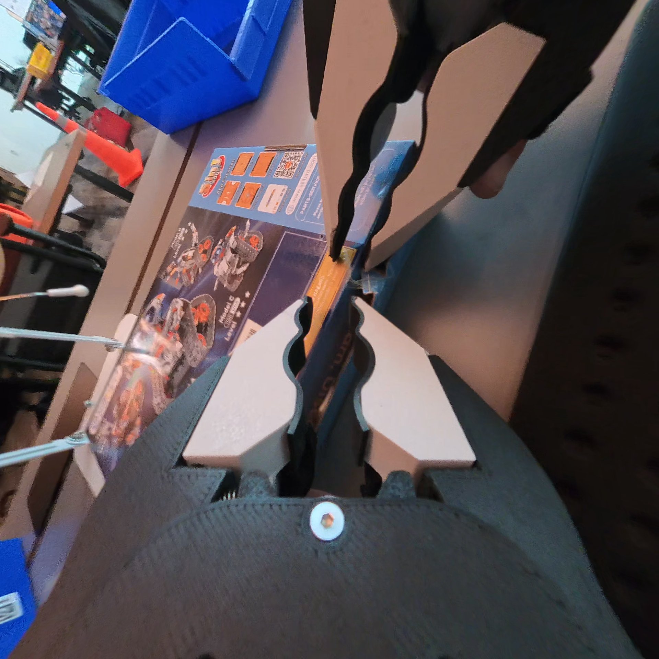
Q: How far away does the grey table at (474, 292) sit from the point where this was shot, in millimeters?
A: That's 173 mm.
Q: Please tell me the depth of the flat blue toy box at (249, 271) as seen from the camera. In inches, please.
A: About 8.0 in from the camera.
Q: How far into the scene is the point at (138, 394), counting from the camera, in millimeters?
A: 245 mm from the camera.
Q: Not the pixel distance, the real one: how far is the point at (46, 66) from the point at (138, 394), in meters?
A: ~4.538 m
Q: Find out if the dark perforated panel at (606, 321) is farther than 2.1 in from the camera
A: yes
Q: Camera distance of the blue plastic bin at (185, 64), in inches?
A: Roughly 13.2 in from the viewpoint.
